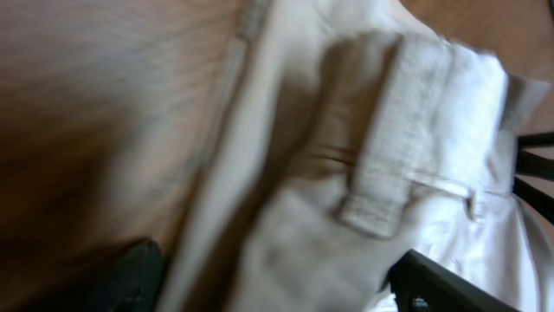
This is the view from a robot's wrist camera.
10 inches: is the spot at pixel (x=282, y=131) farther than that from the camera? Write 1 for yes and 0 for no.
0
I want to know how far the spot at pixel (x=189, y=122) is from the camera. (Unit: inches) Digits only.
3.9
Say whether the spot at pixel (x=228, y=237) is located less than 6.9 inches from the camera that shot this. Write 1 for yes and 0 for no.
1
